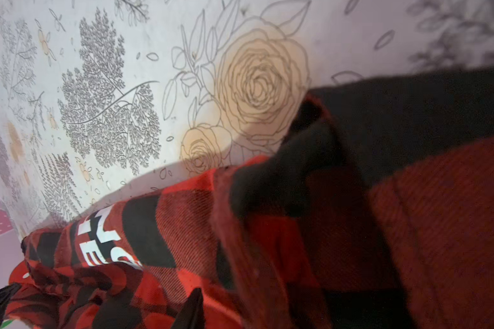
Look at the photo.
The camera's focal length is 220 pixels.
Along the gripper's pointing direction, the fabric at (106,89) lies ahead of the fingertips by 3.3 inches.
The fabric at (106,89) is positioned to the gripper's left.
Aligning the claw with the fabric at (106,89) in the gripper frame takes 3.1 inches to the left and 2.9 inches up.
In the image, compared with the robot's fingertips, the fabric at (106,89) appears higher.
